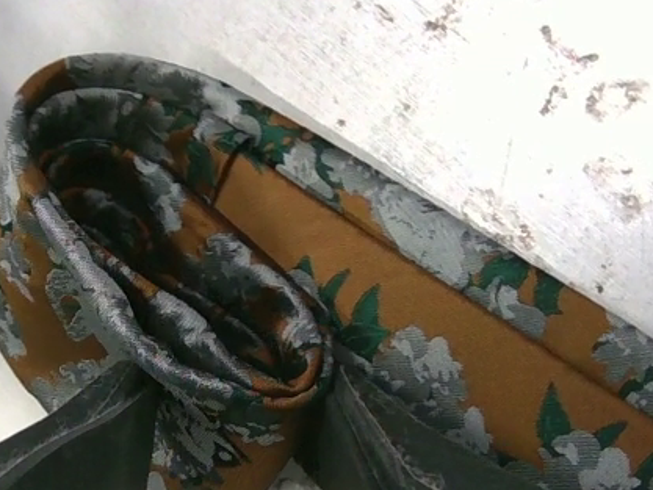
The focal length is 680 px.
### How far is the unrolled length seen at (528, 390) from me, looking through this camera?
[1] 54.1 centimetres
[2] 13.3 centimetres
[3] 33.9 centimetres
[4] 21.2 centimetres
[2]

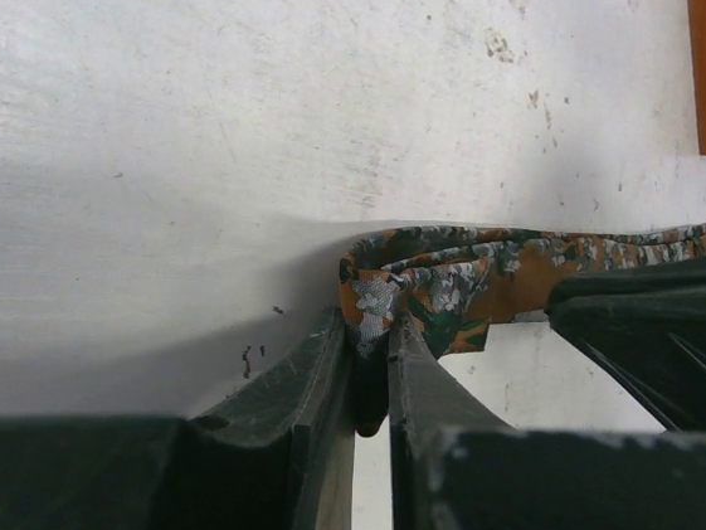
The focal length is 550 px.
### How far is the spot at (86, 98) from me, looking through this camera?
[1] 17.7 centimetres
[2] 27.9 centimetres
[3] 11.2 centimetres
[3]

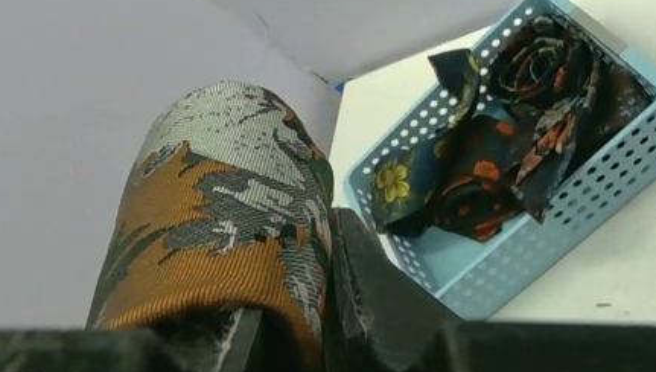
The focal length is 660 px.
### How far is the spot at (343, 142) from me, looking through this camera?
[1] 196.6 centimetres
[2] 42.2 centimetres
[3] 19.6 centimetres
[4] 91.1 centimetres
[4]

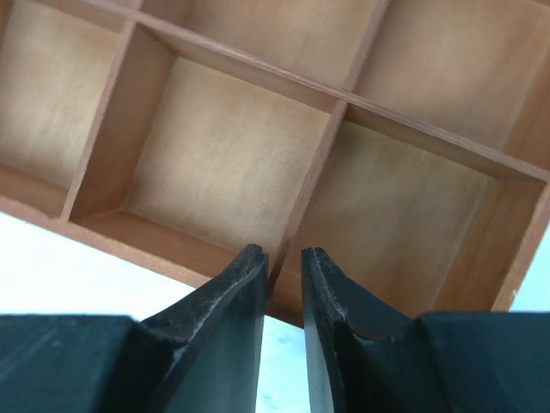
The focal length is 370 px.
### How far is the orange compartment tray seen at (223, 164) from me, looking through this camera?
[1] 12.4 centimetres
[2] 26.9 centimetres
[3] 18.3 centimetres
[3]

